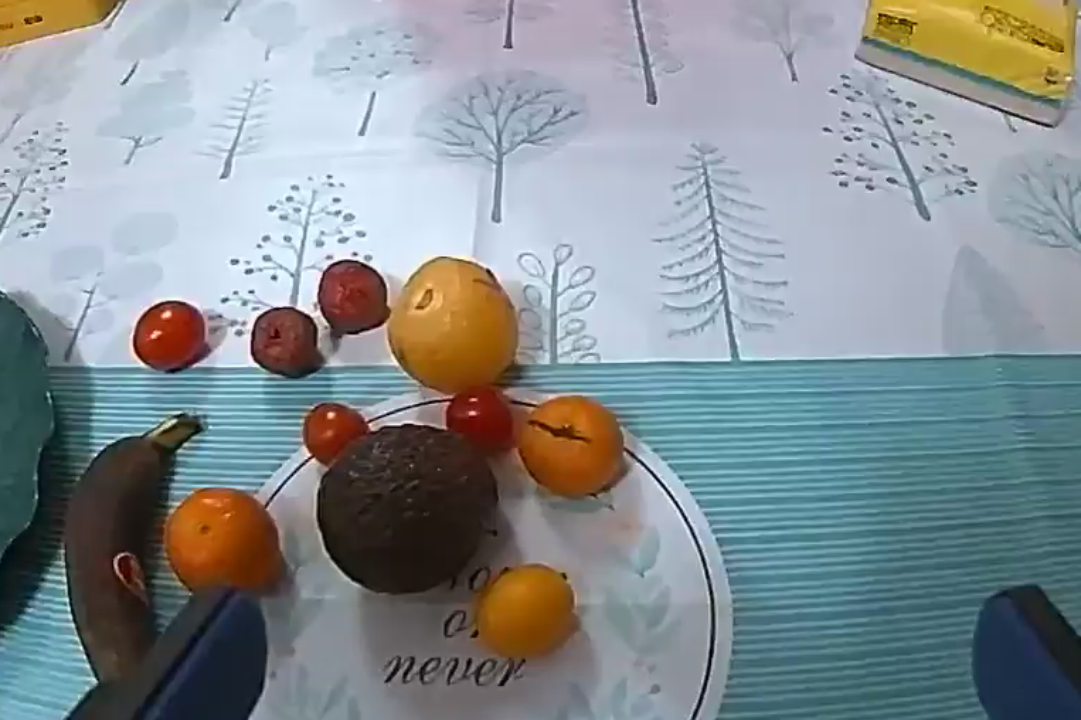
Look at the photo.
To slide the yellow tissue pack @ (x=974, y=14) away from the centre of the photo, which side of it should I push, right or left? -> left
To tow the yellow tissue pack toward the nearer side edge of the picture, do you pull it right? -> yes
